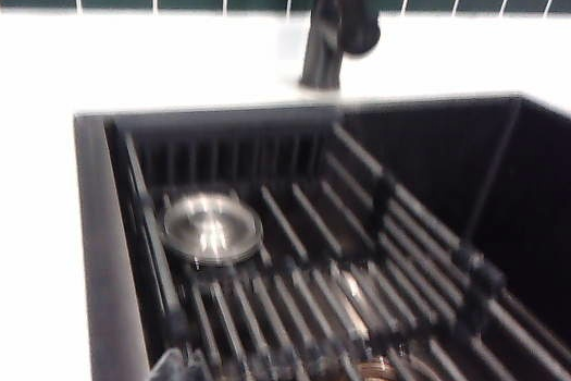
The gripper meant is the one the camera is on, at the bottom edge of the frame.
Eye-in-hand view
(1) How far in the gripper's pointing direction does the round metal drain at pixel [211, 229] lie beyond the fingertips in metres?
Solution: 0.252
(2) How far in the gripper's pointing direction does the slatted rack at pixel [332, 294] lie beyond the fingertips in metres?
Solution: 0.205
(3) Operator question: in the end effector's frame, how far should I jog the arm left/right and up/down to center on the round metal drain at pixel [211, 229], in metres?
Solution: left by 0.009; down by 0.145
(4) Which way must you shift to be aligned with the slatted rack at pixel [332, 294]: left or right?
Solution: right
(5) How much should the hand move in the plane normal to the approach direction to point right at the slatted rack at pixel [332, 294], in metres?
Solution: right by 0.079; down by 0.168
